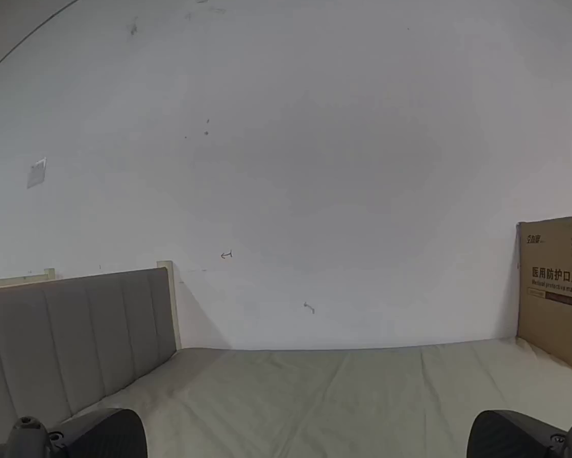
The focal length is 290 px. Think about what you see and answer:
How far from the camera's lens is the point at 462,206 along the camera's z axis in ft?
3.421

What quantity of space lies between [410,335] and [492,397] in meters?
0.522

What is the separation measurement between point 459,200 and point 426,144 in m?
0.268

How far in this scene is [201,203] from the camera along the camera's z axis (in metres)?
1.231

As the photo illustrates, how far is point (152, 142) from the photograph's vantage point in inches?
51.32

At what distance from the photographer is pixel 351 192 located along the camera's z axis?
3.696 feet

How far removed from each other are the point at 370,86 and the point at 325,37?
1.152ft

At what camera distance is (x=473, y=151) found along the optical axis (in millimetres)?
1044

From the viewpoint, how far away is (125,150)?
1331 millimetres

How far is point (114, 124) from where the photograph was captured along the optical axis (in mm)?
1362

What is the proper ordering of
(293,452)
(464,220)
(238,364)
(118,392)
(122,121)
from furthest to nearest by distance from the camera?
(122,121), (464,220), (238,364), (118,392), (293,452)

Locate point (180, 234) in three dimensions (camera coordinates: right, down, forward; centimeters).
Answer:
(-46.4, 1.6, 123.7)

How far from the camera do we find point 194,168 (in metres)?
1.250

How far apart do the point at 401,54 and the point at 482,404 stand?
1386 millimetres

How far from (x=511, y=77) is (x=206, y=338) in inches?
74.89

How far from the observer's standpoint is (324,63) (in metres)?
1.188

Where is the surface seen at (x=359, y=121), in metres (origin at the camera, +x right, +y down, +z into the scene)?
(0.297, -0.453, 1.141)

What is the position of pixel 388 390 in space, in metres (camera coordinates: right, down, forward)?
(0.273, 0.428, 0.662)

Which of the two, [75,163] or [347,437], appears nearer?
[347,437]

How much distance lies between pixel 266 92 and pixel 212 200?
1.755 feet

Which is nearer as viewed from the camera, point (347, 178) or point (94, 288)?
point (94, 288)

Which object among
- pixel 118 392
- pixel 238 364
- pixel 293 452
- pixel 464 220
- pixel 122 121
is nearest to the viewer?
pixel 293 452

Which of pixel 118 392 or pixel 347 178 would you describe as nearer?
pixel 118 392
